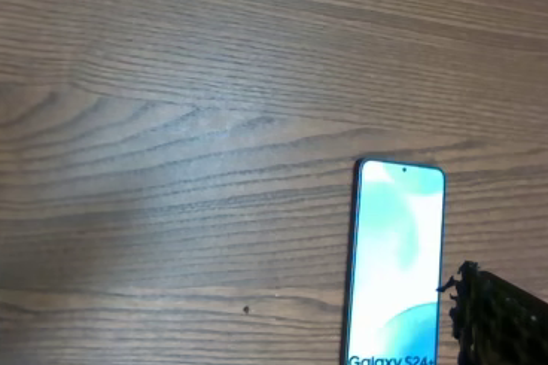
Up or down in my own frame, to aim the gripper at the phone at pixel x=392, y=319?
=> down
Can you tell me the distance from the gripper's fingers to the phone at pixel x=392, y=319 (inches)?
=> 11.8 inches
